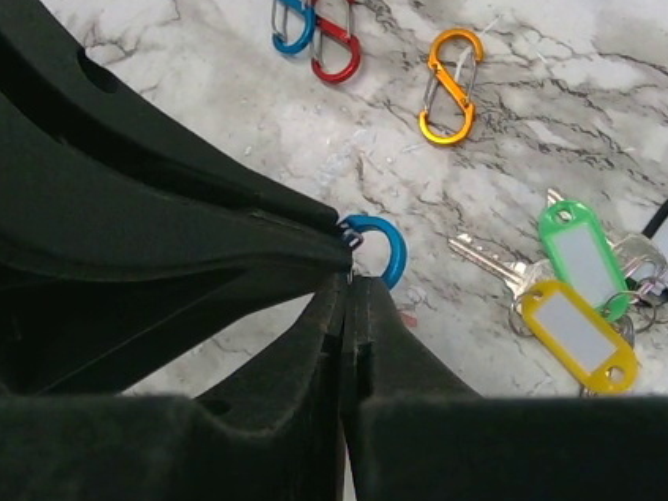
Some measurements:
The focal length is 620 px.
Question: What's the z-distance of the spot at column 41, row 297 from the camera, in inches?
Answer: 4.6 in.

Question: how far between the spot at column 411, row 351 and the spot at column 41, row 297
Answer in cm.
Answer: 6.9 cm.

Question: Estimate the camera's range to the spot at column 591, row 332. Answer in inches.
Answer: 8.7 in.

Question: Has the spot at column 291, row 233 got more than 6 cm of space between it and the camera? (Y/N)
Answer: Y.

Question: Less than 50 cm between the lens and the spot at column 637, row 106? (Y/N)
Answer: Y.

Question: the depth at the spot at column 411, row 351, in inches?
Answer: 3.8 in.

